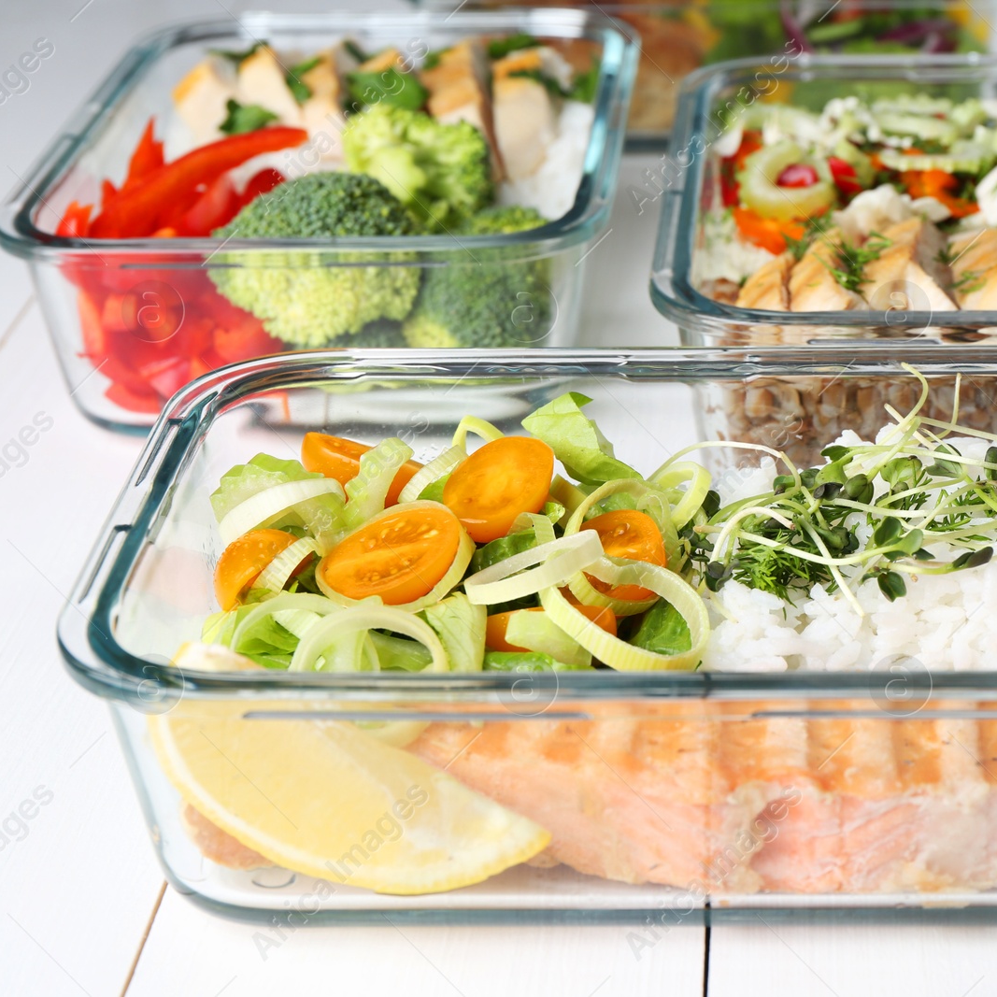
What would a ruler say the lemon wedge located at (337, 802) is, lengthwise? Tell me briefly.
6.6 centimetres or so.
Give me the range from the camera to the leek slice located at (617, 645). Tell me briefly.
Estimated at 36.1 centimetres.
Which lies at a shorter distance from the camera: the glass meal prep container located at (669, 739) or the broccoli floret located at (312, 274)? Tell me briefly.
The glass meal prep container is nearer.
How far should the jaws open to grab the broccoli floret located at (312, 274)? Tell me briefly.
roughly 5.0 centimetres
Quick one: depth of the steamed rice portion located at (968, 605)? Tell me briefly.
Maybe 37.6 centimetres.
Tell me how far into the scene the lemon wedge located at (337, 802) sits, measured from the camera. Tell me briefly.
Its depth is about 34.9 centimetres.
